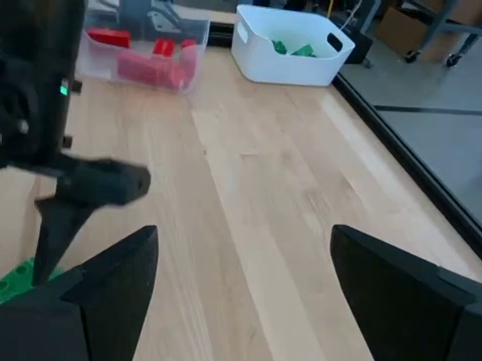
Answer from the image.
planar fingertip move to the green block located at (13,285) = left 0.164m; down 0.106m
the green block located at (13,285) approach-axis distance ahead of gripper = 0.109m
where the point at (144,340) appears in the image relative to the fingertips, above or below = below
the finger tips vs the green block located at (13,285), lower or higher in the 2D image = higher
